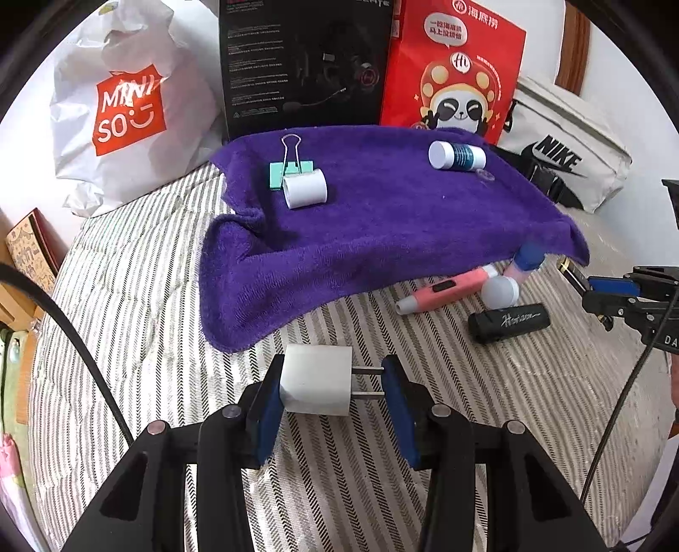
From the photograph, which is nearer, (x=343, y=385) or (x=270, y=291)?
(x=343, y=385)

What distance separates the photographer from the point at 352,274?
0.498 ft

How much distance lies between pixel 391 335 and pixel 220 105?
32.5 centimetres

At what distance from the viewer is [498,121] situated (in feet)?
0.997

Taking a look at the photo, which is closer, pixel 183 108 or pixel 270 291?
pixel 270 291

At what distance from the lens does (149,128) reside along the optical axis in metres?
0.166

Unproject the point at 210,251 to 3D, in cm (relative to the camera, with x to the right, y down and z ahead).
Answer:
(-6.9, -2.4, 13.0)

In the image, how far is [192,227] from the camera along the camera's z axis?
0.664 ft

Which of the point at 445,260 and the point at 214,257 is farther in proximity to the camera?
the point at 445,260

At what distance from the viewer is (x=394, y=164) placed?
27.0 cm

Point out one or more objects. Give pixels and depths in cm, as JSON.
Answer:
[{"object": "white charger", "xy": [316, 384], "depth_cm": 9.8}]

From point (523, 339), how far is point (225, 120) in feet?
1.252

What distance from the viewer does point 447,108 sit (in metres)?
0.276

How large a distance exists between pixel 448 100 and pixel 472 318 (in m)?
0.320

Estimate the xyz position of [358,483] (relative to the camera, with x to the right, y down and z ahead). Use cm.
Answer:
(1.1, 9.1, 10.2)

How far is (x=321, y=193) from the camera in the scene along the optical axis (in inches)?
7.81

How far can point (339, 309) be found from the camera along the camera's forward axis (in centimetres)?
16.0

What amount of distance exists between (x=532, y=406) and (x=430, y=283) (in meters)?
0.115
